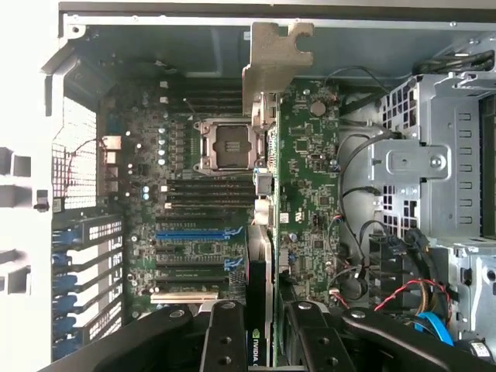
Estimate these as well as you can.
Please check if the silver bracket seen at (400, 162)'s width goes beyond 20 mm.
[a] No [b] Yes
[b]

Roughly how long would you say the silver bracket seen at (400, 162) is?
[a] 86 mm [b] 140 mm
[a]

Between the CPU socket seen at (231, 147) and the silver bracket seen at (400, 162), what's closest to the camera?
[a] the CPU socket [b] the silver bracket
[b]

